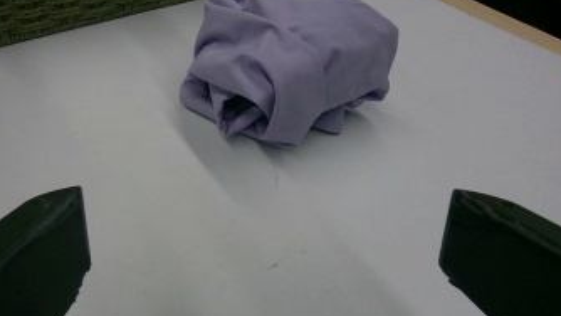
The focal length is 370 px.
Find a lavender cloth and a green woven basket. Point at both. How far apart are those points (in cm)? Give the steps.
Lavender cloth: at (296, 46), depth ≈ 20.6 cm
Green woven basket: at (4, 10), depth ≈ 29.1 cm
Offset in the image plane ≈ 22.8 cm
Depth offset = 29.1 - 20.6 = 8.5 cm
Straight-line distance = √(offset in the image plane² + depth offset²) = √(22.8² + 8.5²) = 24.3 cm
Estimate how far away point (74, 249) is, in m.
0.08
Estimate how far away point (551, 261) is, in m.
0.06
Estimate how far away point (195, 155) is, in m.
0.24
